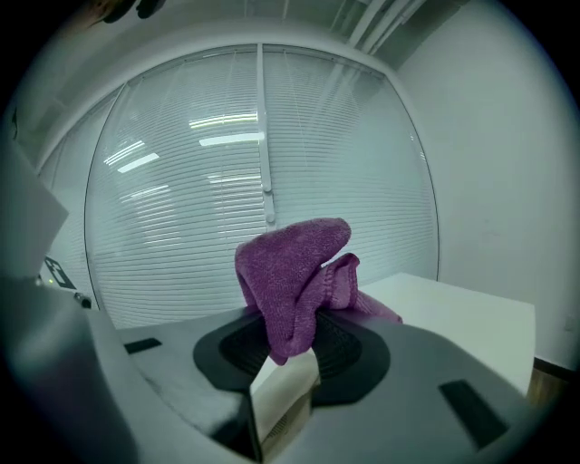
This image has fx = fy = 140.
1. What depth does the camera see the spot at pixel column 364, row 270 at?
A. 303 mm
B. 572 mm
B
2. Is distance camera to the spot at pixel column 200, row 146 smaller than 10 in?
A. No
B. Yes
A
